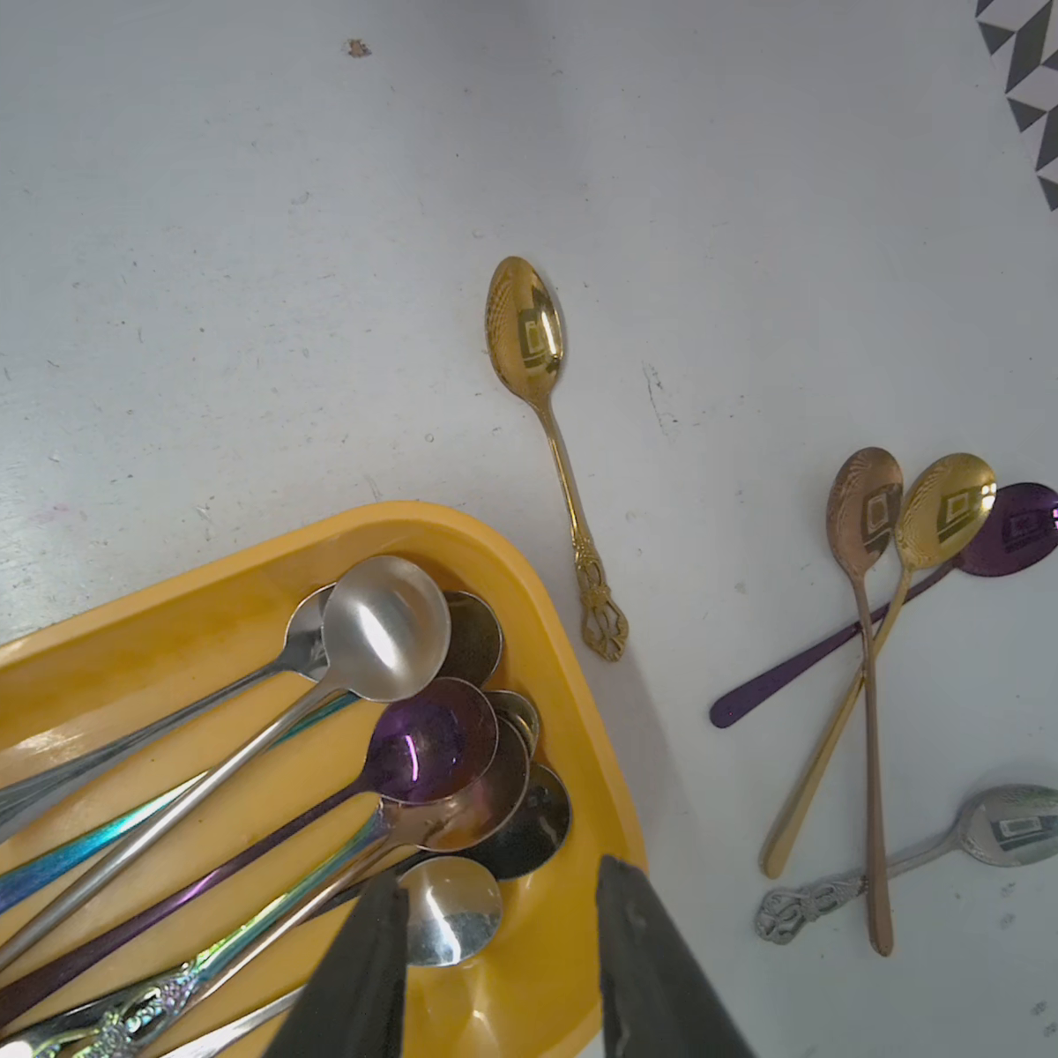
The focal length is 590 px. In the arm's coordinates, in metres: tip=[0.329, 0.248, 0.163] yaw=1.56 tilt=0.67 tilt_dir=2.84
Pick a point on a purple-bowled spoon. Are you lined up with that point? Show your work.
Purple-bowled spoon: at (424, 741)
Where the gripper would land if it went straight down: (392, 767)
Error right in the picture ≈ 0.011 m
Error up in the picture ≈ 0.008 m
Picture right, in the arm's axes = (cos(yaw), sin(yaw)) = (cos(1.56), sin(1.56)) = (0.011, 1.000)
Picture up, in the arm's axes = (-sin(yaw), cos(yaw)) = (-1.000, 0.011)
Move = error right × picture right + error up × picture up = 0.011 × (0.011, 1.000) + 0.008 × (-1.000, 0.011) = (-0.008, 0.011) m
Goal = tip + move = (0.329, 0.248) + (-0.008, 0.011) = (0.321, 0.259) m
Distance to move = √((-0.008)² + 0.011²) = 0.014 m
Lined up (within 0.02 m)? 0.014 < 0.02, so yes
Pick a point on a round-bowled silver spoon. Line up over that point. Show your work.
Round-bowled silver spoon: at (385, 628)
Where the gripper would land if it went straight down: (392, 767)
Error right in the picture ≈ -0.004 m
Error up in the picture ≈ 0.044 m
Picture right, in the arm's axes = (cos(yaw), sin(yaw)) = (cos(1.56), sin(1.56)) = (0.011, 1.000)
Picture up, in the arm's axes = (-sin(yaw), cos(yaw)) = (-1.000, 0.011)
Move = error right × picture right + error up × picture up = -0.004 × (0.011, 1.000) + 0.044 × (-1.000, 0.011) = (-0.044, -0.004) m
Goal = tip + move = (0.329, 0.248) + (-0.044, -0.004) = (0.285, 0.244) m
Distance to move = √((-0.044)² + (-0.004)²) = 0.044 m
Lined up before the move (within 0.02 m)? 0.044 ≥ 0.02, so no
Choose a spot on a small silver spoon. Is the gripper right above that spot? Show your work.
Small silver spoon: at (451, 907)
Where the gripper would land if it went straight down: (392, 767)
Error right in the picture ≈ 0.025 m
Error up in the picture ≈ -0.048 m
Picture right, in the arm's axes = (cos(yaw), sin(yaw)) = (cos(1.56), sin(1.56)) = (0.011, 1.000)
Picture up, in the arm's axes = (-sin(yaw), cos(yaw)) = (-1.000, 0.011)
Move = error right × picture right + error up × picture up = 0.025 × (0.011, 1.000) + (-0.048) × (-1.000, 0.011) = (0.048, 0.024) m
Goal = tip + move = (0.329, 0.248) + (0.048, 0.024) = (0.377, 0.272) m
Distance to move = √(0.048² + 0.024²) = 0.054 m
Lined up (within 0.02 m)? 0.054 ≥ 0.02, so no
